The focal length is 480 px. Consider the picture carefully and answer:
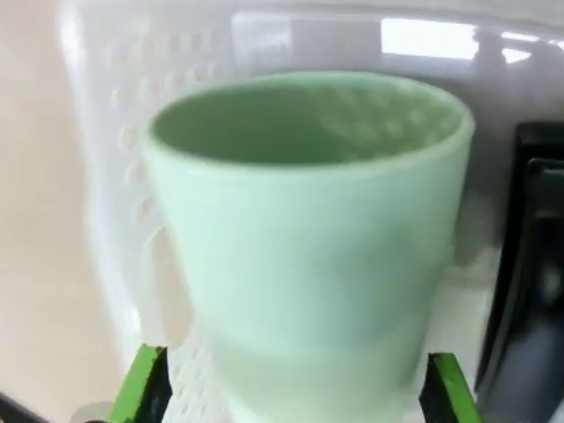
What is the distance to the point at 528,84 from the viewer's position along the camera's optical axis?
13.6 cm

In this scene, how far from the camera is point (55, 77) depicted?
231 mm

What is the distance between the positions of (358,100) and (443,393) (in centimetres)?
8.1

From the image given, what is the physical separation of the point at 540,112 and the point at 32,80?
0.25m

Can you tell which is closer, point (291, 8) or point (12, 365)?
point (291, 8)

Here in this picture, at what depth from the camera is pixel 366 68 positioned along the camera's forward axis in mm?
160

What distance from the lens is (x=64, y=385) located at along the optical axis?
16.53 inches

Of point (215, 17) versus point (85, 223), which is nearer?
point (215, 17)

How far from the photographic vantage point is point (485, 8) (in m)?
0.13

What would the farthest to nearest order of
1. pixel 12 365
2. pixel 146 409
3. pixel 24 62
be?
pixel 12 365 > pixel 24 62 > pixel 146 409

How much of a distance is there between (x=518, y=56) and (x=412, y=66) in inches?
1.40

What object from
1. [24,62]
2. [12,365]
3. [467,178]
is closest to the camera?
[467,178]

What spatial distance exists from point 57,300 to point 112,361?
6.4 cm

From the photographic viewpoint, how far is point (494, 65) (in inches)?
5.46

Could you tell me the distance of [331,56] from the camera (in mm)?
164

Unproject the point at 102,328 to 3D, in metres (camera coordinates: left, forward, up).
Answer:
(0.129, 0.327, -0.084)

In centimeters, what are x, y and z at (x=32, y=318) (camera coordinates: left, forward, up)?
(22.3, 38.7, -9.6)

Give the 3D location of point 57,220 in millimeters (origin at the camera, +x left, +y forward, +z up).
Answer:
(145, 292, -6)

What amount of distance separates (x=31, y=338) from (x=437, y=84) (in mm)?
421

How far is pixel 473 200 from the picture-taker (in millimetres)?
162

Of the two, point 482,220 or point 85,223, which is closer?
point 482,220

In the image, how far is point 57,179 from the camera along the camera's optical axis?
271 mm
